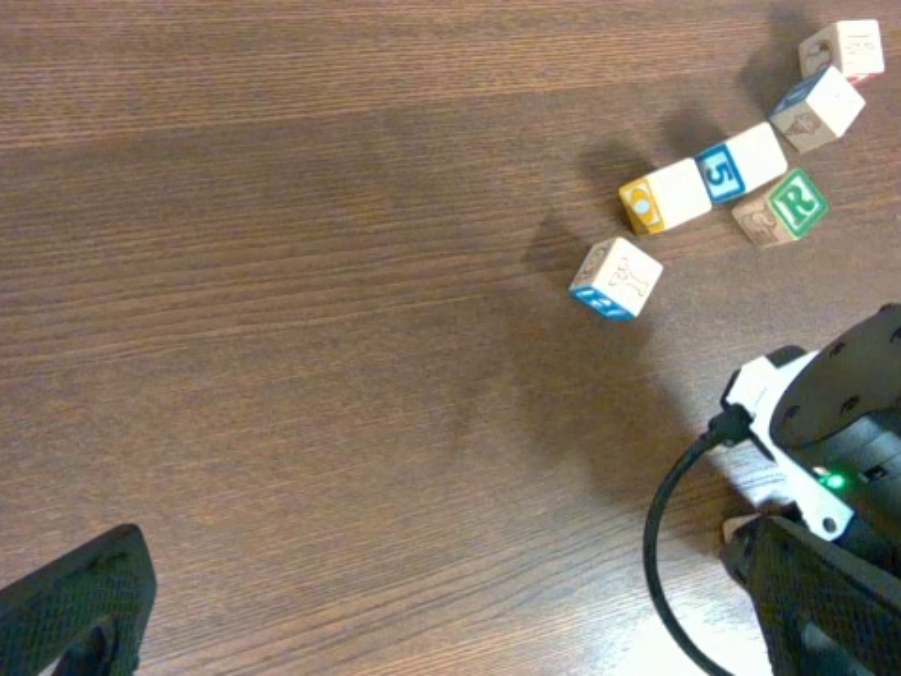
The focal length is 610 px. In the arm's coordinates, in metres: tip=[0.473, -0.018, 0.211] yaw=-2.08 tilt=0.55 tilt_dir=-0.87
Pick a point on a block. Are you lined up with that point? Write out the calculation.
Block: pixel (618, 273)
Spot straight below the gripper: (362, 427)
Offset right in the image: about 0.125 m
Offset up in the image: about 0.079 m
Image right, in the arm's axes = (cos(yaw), sin(yaw)) = (cos(-2.08), sin(-2.08)) = (-0.487, -0.873)
Image up, in the arm's axes = (-sin(yaw), cos(yaw)) = (0.873, -0.487)
Move = offset right * image right + offset up * image up = 0.125 * (-0.487, -0.873) + 0.079 * (0.873, -0.487) = (0.008, -0.148) m
Goal = tip + move = (0.473, -0.018) + (0.008, -0.148) = (0.481, -0.166) m
Distance to move = sqrt(0.008^2 + (-0.148)^2) = 0.148 m
Lined up (within 0.02 m)? 0.148 >= 0.02, so no
